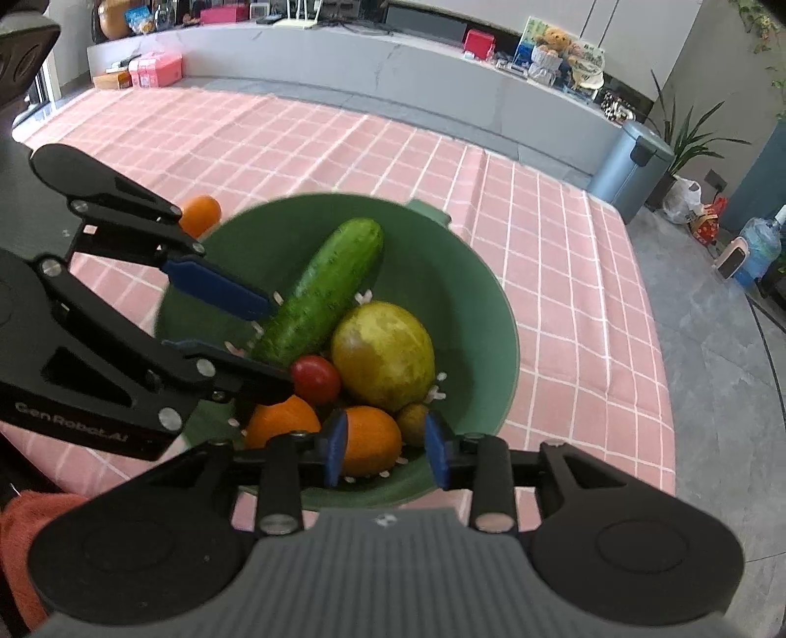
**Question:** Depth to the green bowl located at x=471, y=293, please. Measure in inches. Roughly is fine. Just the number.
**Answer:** 9

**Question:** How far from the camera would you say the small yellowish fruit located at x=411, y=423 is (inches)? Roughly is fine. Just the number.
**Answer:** 8

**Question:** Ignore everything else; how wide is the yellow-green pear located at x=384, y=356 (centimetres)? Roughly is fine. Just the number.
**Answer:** 6

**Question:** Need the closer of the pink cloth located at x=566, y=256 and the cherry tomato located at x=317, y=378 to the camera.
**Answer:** cherry tomato

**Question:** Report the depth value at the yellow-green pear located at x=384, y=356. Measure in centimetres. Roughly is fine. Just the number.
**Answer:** 20

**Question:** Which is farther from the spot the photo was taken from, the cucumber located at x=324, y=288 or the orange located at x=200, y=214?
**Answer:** orange

